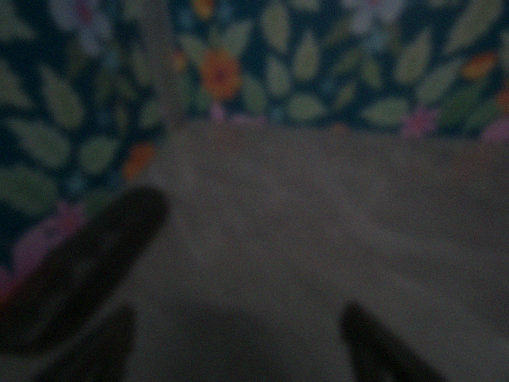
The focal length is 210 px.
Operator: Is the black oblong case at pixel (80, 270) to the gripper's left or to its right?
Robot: Left, judging by the image.
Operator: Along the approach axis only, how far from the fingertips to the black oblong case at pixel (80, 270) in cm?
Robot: Roughly 6.3 cm ahead of the tips.
